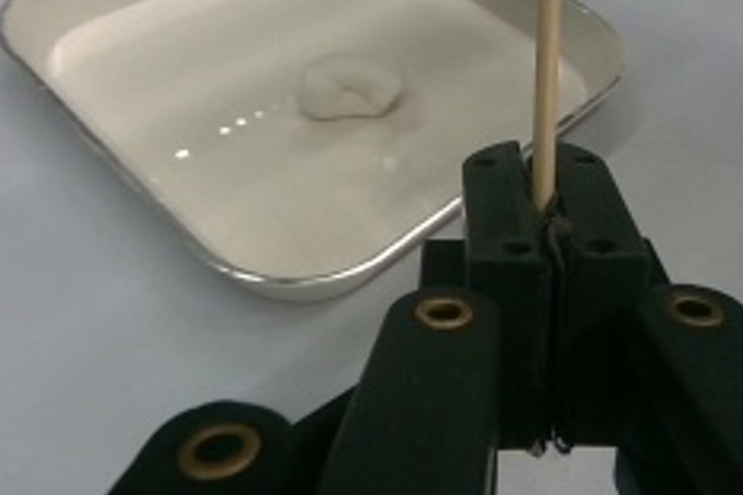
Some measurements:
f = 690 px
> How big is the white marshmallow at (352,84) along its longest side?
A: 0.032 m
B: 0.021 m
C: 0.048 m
A
